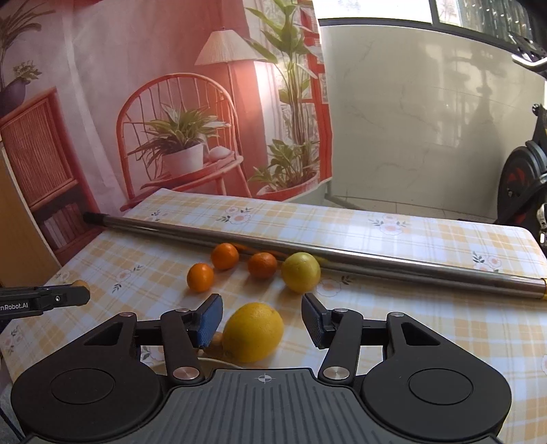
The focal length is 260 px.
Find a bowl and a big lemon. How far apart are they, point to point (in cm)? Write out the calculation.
Bowl: pixel (209, 360), depth ~ 21.3 cm
Big lemon: pixel (253, 331), depth ~ 21.6 cm
Gap in the image plane ~ 5.1 cm
Depth gap = 21.6 - 21.3 = 0.3 cm
Total distance = sqrt(gap in the image plane**2 + depth gap**2) = sqrt(5.1**2 + 0.3**2) = 5.1 cm
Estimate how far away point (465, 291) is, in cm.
24.2
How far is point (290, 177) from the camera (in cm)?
106.0
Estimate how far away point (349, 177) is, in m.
1.300
